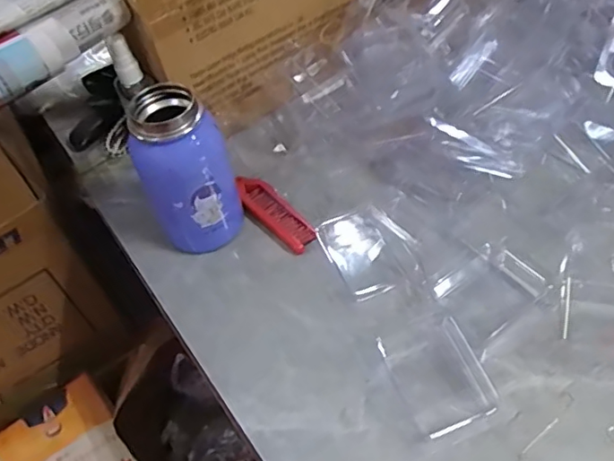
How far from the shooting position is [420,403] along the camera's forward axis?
39.3cm

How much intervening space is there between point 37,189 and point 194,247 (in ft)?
0.71

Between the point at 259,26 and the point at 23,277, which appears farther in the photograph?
the point at 23,277

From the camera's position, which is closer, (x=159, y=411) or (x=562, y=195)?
(x=562, y=195)

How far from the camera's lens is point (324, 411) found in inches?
15.63

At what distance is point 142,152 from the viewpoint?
0.42 m

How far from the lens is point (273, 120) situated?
1.935 feet

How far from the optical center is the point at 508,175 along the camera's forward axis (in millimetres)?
503

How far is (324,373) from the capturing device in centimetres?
41.7

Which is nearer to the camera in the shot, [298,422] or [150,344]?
[298,422]

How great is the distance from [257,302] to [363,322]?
0.298 feet

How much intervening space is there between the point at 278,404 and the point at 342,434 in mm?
52

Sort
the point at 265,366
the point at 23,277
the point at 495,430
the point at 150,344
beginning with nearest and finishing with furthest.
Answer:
the point at 495,430 < the point at 265,366 < the point at 23,277 < the point at 150,344

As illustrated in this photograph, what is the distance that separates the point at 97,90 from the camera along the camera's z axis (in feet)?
2.16

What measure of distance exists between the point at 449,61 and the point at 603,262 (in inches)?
9.06

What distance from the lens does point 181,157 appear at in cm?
41.8

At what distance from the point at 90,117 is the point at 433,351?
0.47 metres

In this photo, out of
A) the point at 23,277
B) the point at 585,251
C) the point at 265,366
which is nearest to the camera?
the point at 265,366

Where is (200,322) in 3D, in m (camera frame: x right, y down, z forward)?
(-0.088, 0.076, 0.455)

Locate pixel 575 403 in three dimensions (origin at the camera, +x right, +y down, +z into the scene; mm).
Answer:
(186, 120, 382)

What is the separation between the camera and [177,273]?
492 mm

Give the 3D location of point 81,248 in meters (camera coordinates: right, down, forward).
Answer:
(-0.267, 0.022, 0.653)

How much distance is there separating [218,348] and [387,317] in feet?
0.45
